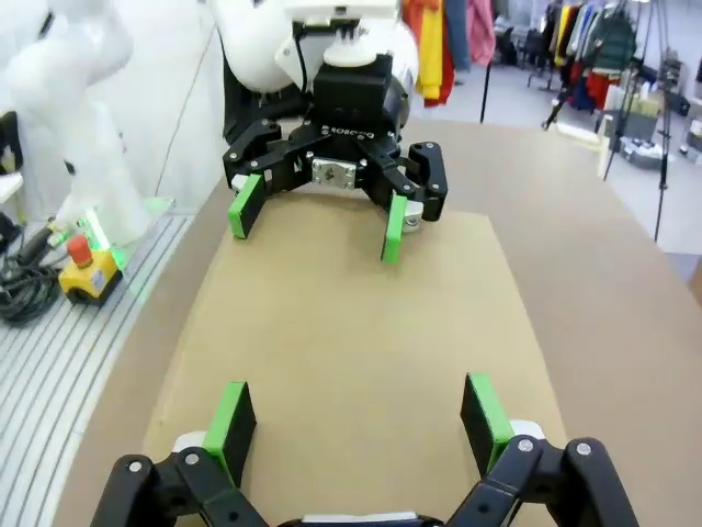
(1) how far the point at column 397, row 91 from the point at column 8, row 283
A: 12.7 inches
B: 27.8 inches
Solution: B
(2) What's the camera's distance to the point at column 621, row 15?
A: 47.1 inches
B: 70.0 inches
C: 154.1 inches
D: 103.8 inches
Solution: D
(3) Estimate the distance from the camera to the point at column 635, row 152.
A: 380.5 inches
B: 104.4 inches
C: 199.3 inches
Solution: B
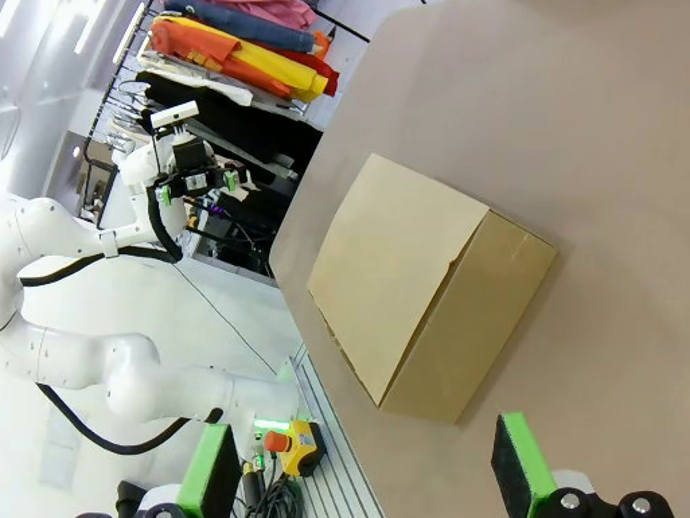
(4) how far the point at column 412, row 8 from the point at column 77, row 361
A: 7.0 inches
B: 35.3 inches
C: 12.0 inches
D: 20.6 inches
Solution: B
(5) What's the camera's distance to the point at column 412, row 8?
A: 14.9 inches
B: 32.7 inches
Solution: B
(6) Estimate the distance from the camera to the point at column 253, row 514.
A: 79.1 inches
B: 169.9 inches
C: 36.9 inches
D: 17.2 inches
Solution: C
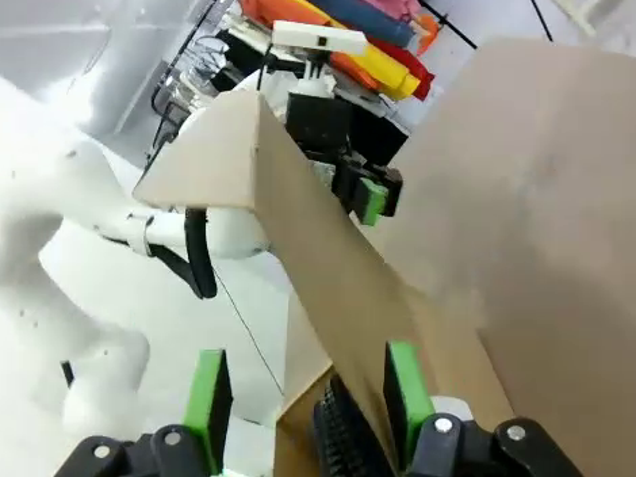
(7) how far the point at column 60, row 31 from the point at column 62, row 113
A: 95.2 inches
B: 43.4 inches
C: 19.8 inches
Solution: B
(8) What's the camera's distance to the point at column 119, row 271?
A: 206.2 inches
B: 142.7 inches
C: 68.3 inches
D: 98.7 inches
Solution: C
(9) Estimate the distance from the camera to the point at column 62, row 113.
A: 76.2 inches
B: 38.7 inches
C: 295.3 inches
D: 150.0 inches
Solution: D
